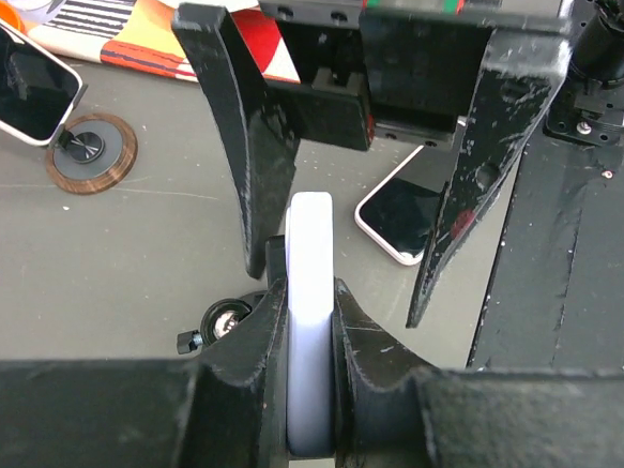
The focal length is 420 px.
[INFO] depth offset pixel (x=441, y=364) relative to pixel (x=32, y=391): 31.3 cm
[INFO] depth offset pixel (x=94, y=80) relative to pixel (x=524, y=140): 33.5 cm
[INFO] depth offset pixel (x=185, y=193) relative to pixel (x=419, y=105): 24.9 cm
[INFO] pixel (x=185, y=193) / pixel (x=441, y=364) distance: 28.3 cm
[INFO] pixel (x=535, y=325) z-depth: 35.3 cm
